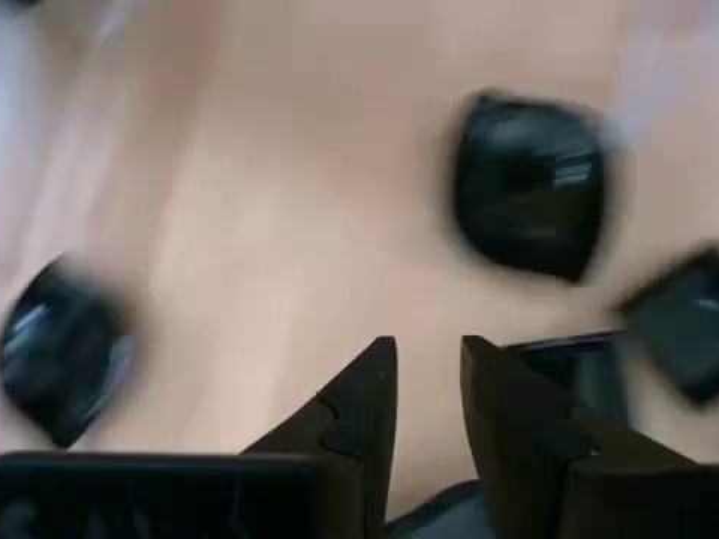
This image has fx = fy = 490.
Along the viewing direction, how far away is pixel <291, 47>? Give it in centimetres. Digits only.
30.6
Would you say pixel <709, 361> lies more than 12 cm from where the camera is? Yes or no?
yes
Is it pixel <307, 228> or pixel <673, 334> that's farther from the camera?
pixel <307, 228>
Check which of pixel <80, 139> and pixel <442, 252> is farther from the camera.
pixel <80, 139>
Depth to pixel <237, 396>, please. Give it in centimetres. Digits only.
27.8
